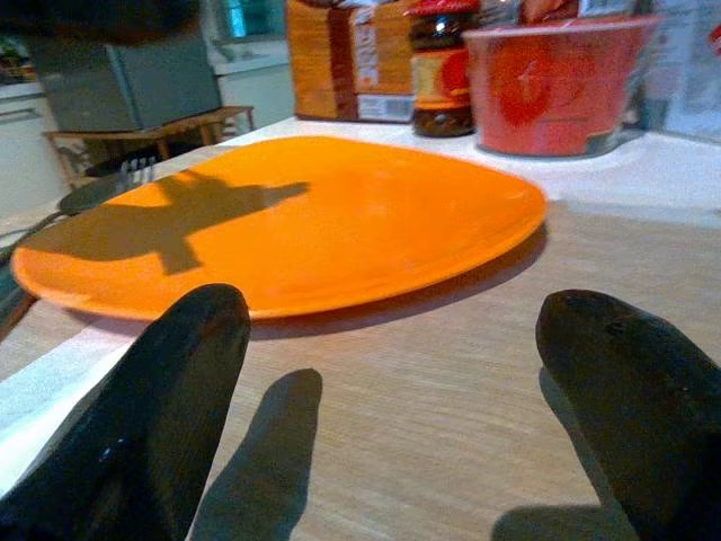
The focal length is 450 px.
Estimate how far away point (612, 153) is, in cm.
32.8
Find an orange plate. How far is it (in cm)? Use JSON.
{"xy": [306, 191], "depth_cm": 27.1}
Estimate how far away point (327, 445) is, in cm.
10.9
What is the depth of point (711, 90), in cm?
31.7
